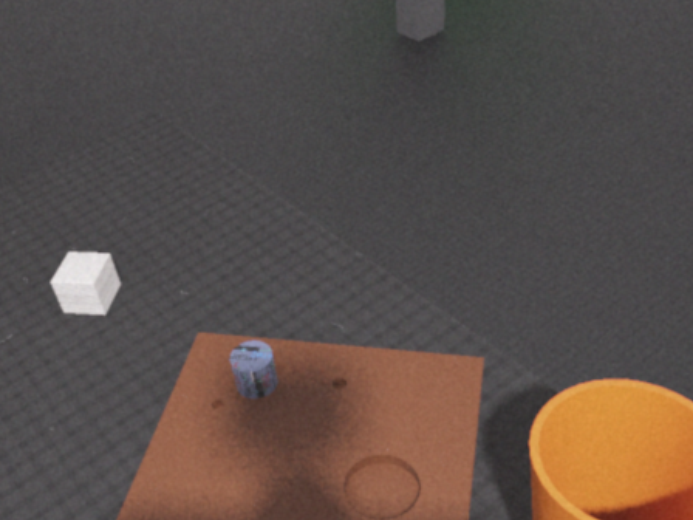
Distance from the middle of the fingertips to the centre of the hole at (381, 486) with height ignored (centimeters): 15.5 cm
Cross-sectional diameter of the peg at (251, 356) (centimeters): 2.3 cm
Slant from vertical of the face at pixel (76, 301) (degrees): 0 deg
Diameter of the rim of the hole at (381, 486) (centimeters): 3.7 cm
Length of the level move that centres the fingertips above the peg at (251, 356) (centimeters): 23.3 cm
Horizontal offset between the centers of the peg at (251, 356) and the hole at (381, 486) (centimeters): 9.7 cm
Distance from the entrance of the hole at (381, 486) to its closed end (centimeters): 0.7 cm
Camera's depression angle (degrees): 40 deg
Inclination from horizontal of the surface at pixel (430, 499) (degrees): 0 deg
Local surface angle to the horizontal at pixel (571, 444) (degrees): 84 deg
